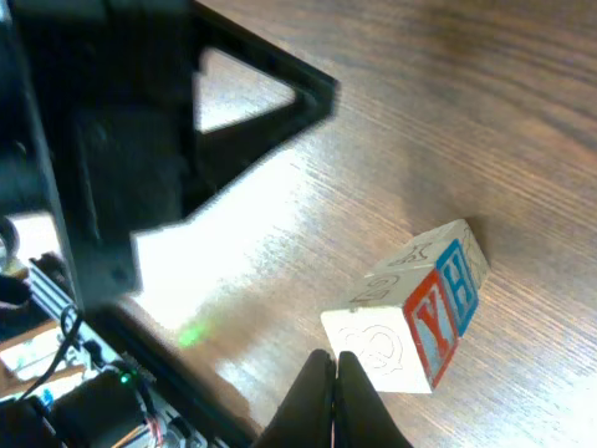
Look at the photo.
Q1. is the camera less than 110 millimetres away from the spot at <67, 66>
A1. Yes.

Q2. Measure how far the spot at <485, 346> and the spot at <202, 391> are from each other. Answer in millimeters.
A2. A straight line from the spot at <485, 346> to the spot at <202, 391> would be 276 millimetres long.

Q3. Of the spot at <110, 37> and the spot at <402, 351>, which has the smaller depth?
A3. Comparing the spot at <110, 37> and the spot at <402, 351>, the smaller distance from the camera belongs to the spot at <110, 37>.

Q4. How far are the spot at <67, 66> and the spot at <256, 371> from each other in millimeters?
A4. The actual distance between the spot at <67, 66> and the spot at <256, 371> is close to 287 millimetres.

Q5. How far away from the viewer does the spot at <263, 279> sit in millimeters?
A5. In camera coordinates, the spot at <263, 279> has a depth of 282 millimetres.

